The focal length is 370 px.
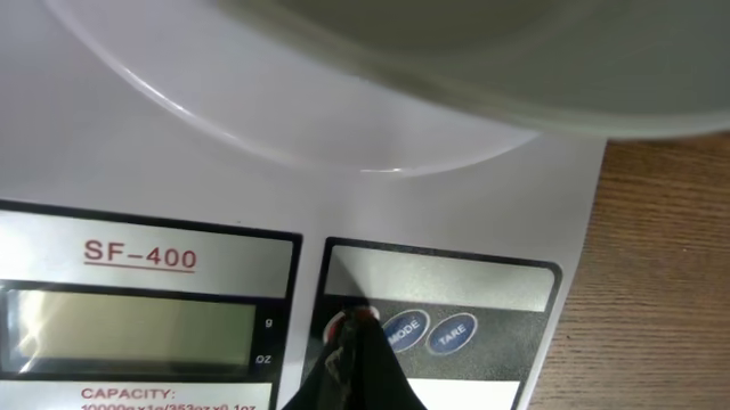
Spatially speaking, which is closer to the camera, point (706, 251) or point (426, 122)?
point (426, 122)

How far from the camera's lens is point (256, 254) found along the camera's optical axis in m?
0.09

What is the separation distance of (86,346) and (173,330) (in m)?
0.02

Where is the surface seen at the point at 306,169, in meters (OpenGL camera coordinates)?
(-0.013, 0.008, -0.083)

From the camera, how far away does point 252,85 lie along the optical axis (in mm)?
69

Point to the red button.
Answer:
[332,330]

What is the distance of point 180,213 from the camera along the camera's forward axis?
0.08 meters

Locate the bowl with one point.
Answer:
(479, 46)

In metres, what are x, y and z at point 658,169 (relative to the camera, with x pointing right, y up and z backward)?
(0.108, 0.013, -0.135)

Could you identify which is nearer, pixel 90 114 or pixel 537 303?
pixel 90 114

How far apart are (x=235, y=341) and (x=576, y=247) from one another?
9.5cm

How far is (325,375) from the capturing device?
0.06m

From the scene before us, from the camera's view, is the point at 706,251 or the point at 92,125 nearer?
the point at 92,125

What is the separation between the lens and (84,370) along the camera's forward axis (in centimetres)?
8.6

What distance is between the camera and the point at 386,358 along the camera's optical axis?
0.232ft

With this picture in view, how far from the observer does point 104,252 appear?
0.08 meters

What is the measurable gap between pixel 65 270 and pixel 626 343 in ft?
0.60

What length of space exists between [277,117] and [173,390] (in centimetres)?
7.3

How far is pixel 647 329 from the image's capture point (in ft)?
0.47
